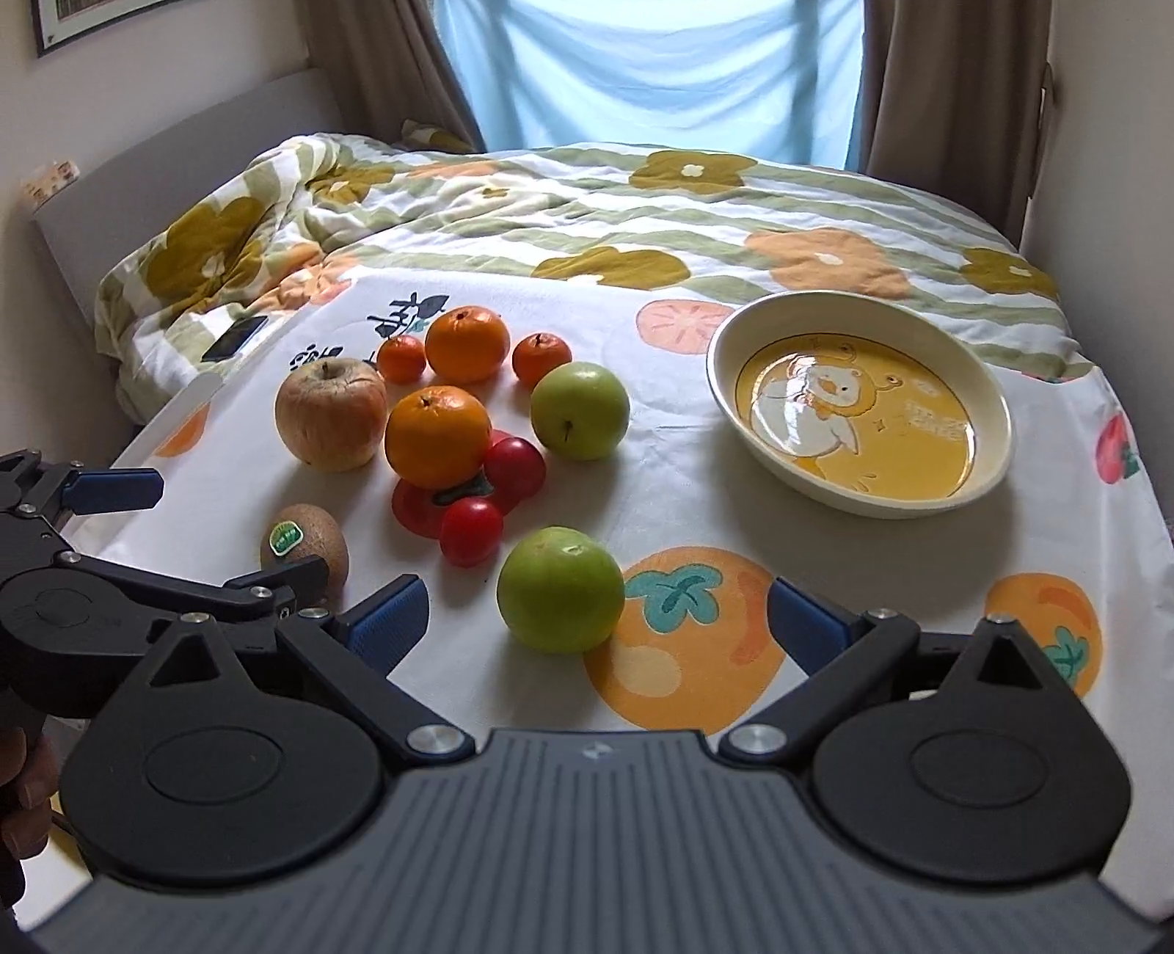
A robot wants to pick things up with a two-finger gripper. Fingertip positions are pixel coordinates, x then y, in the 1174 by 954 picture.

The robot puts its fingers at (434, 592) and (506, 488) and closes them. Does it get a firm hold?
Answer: No

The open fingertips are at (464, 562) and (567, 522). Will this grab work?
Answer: No

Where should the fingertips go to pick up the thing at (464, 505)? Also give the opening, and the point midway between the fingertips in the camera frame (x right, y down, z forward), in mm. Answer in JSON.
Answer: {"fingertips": [[424, 563], [525, 522]], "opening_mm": 56, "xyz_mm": [-60, 46, 270]}

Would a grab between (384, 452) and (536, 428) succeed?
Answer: No

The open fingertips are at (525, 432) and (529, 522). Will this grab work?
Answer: No

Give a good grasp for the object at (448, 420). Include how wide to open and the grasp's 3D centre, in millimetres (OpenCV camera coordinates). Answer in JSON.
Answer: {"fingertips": [[380, 468], [502, 426]], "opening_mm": 74, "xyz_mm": [-85, -2, 300]}

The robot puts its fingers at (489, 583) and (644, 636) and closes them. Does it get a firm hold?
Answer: Yes

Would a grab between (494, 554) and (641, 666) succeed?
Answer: Yes

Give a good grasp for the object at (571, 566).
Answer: [[482, 626], [646, 585]]

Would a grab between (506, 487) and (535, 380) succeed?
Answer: No

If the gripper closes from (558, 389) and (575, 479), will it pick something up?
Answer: Yes

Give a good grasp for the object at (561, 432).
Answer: [[519, 435], [645, 420]]

